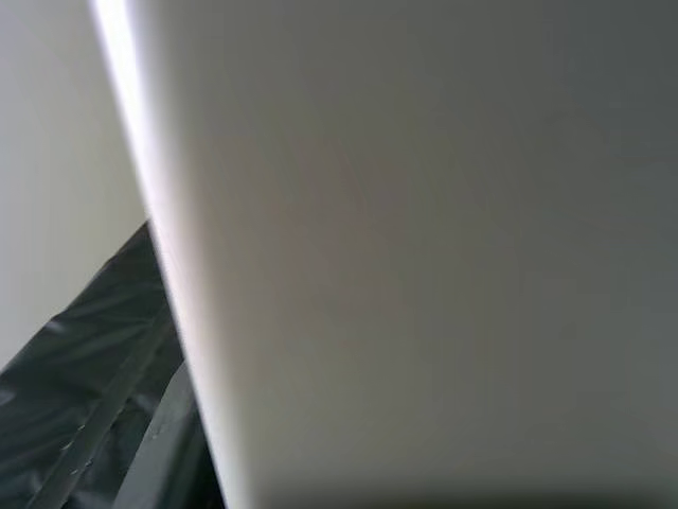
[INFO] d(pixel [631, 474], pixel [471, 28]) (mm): 55
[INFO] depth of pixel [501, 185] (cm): 4.3
